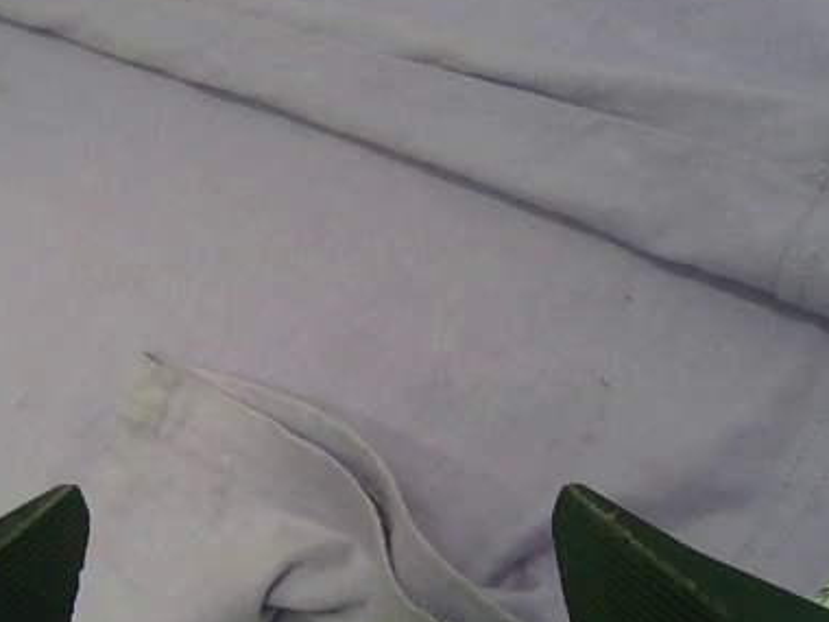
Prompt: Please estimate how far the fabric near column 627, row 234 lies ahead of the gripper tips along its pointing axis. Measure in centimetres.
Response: The forward distance from the fingertips along the gripper's axis to the fabric near column 627, row 234 is 8.9 centimetres.

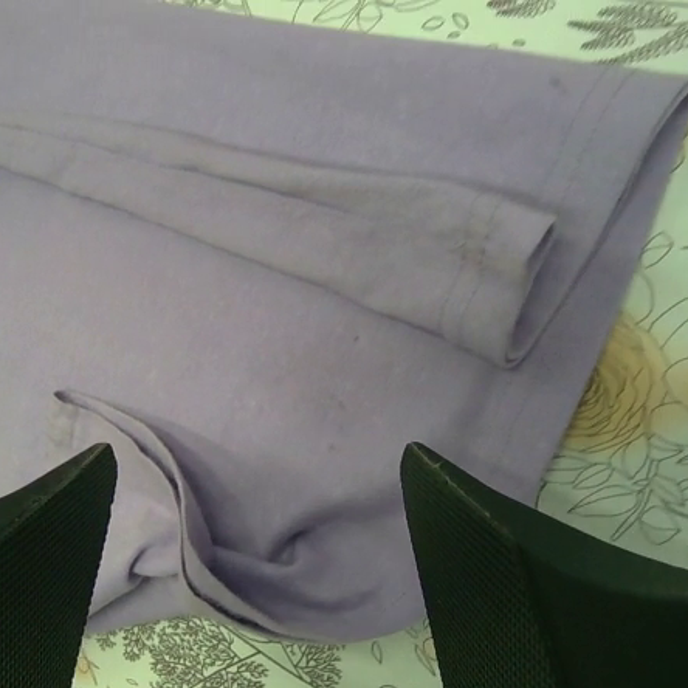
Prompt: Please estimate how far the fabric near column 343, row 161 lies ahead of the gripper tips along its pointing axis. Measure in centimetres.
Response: The forward distance from the fingertips along the gripper's axis to the fabric near column 343, row 161 is 10.7 centimetres.

